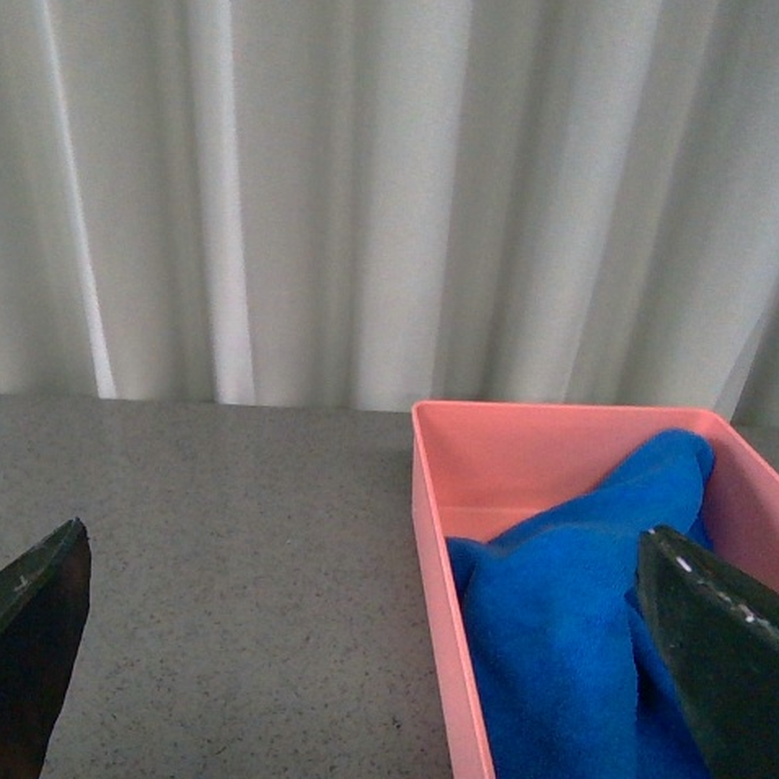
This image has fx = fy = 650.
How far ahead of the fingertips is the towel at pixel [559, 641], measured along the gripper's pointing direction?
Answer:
159mm
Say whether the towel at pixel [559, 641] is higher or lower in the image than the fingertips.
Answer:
Lower
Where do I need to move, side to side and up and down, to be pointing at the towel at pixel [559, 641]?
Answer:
Right by 132mm, down by 219mm
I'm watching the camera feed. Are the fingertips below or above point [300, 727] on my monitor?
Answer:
Above
